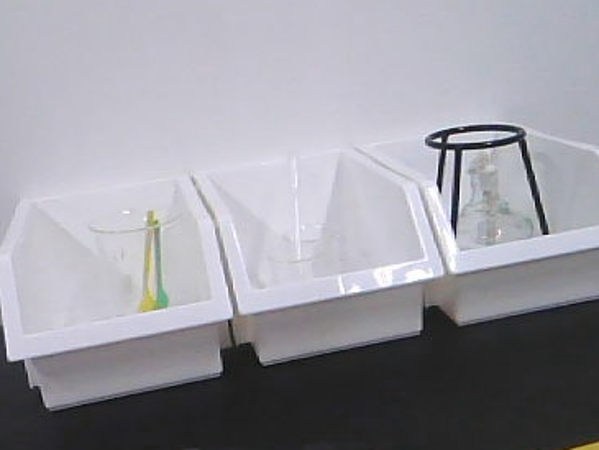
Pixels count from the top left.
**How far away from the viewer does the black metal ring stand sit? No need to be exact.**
726 millimetres

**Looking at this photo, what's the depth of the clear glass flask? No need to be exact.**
702 millimetres

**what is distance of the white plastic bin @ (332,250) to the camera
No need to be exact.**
770 millimetres

